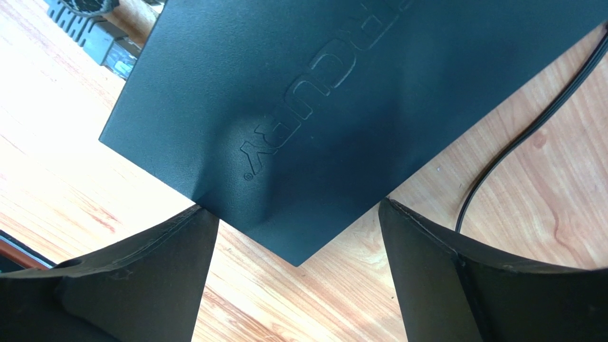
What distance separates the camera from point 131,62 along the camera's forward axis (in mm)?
109

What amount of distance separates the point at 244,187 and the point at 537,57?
0.108 m

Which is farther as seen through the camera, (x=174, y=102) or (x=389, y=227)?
(x=389, y=227)

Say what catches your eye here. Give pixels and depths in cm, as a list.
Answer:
- grey ribbed plug (99, 35): 10.6 cm

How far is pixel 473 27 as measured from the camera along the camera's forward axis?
88mm

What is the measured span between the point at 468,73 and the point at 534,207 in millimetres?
90

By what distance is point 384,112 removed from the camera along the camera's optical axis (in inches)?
4.05

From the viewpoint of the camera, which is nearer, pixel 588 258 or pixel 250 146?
pixel 250 146

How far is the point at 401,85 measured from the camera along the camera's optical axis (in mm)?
98

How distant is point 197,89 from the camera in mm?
104

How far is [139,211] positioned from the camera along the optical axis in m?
0.167

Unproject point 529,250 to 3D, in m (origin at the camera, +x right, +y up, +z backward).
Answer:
(0.119, -0.042, -0.157)

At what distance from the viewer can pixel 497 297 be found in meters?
0.061

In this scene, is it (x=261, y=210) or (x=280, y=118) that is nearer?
(x=280, y=118)

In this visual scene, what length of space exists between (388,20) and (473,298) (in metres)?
0.077

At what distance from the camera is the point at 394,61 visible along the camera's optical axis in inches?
3.73

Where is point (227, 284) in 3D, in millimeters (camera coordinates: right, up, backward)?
(-46, -72, -192)

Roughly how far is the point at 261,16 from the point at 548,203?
15.1 cm
